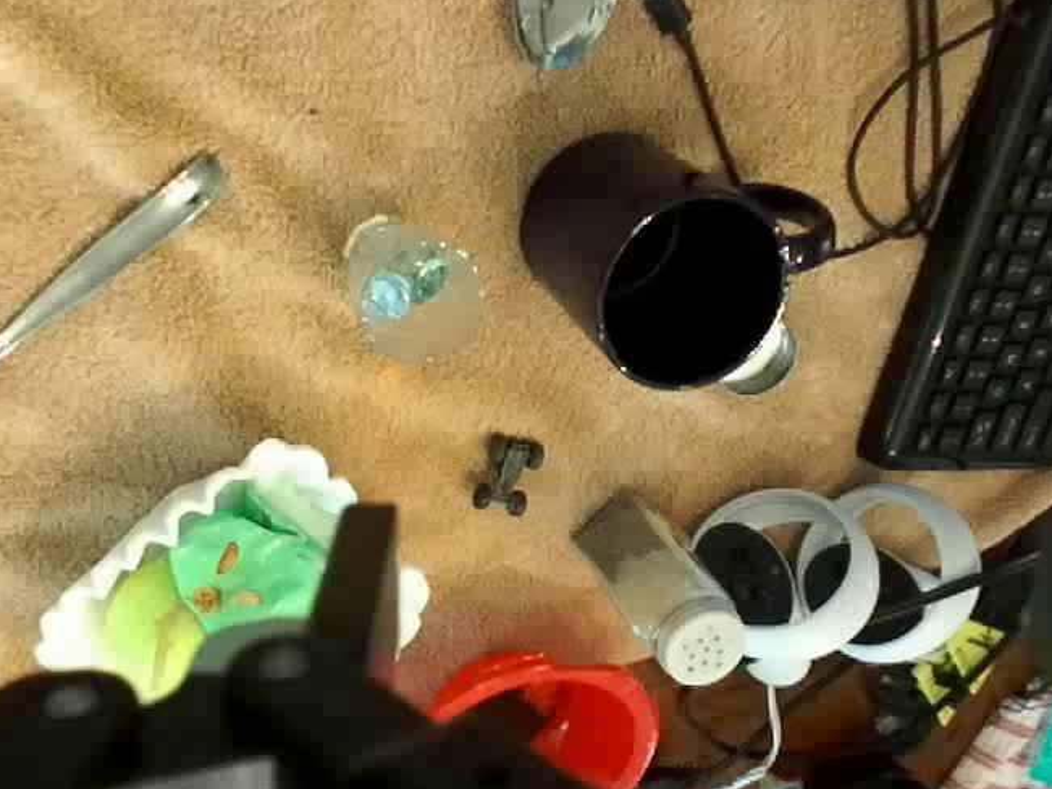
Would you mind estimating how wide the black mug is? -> About 0.116 m, judging by the image.
